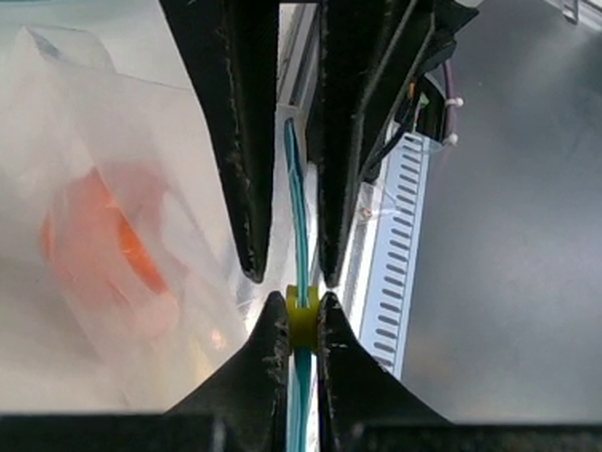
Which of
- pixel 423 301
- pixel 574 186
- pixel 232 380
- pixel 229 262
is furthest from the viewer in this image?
pixel 574 186

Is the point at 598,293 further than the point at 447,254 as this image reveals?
Yes

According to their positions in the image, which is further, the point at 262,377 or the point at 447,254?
the point at 447,254

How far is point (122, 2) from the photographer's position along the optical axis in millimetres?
507

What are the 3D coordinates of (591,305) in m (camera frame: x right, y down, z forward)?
(0.275, 0.076, 0.583)

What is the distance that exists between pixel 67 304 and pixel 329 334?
1.066 feet

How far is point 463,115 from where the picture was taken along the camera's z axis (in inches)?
24.16

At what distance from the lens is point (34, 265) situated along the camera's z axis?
0.402 meters

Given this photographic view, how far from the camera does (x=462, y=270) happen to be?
538 mm

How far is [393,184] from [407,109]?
7.9 cm

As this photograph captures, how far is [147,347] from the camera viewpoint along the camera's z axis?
1.265 ft

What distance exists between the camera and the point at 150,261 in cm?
37.7

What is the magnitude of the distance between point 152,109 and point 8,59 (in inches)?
4.13

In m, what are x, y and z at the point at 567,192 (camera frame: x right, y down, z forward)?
(0.273, -0.034, 0.632)

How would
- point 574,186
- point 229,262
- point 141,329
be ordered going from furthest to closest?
point 574,186 > point 229,262 > point 141,329

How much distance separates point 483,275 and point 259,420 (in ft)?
1.627

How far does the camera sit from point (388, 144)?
0.554 m

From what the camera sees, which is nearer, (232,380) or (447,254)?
(232,380)

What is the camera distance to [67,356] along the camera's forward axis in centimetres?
38.9

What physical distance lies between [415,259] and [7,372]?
1.038 ft

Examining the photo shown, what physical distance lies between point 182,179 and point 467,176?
0.272 metres

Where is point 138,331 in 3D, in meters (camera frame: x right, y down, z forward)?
(-0.100, 0.065, 0.384)

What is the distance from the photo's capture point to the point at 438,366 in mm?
491
